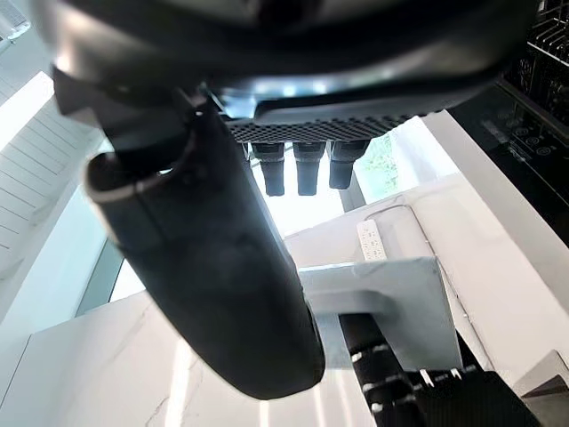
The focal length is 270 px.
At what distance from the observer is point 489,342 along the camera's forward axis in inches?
25.21

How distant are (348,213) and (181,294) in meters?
1.080

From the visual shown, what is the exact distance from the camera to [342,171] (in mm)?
150

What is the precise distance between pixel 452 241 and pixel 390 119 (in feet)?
2.829

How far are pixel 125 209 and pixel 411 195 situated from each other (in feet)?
3.453

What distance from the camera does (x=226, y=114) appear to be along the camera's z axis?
0.190ft

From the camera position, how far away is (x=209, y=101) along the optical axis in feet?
0.168

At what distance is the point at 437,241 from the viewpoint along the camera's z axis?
82.4 centimetres

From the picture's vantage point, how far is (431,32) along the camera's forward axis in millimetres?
41

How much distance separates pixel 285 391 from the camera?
8.0 centimetres

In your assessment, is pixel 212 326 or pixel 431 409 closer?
pixel 212 326

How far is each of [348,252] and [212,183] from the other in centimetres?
98.9

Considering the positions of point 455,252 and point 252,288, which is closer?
point 252,288

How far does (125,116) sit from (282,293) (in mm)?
50

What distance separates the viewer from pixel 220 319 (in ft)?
0.211

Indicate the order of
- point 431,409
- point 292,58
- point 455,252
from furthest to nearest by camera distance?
point 455,252, point 431,409, point 292,58

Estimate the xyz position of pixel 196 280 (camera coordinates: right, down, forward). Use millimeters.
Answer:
(-20, 14, 59)

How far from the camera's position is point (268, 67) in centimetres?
4.4

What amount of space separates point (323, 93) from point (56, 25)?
0.142 feet

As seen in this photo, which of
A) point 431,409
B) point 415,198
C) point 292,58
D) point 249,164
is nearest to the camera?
point 292,58

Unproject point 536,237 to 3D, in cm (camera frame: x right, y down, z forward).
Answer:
(27.6, 2.2, 29.2)

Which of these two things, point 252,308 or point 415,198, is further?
point 415,198

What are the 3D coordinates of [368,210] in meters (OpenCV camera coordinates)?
(0.325, -0.031, 1.063)
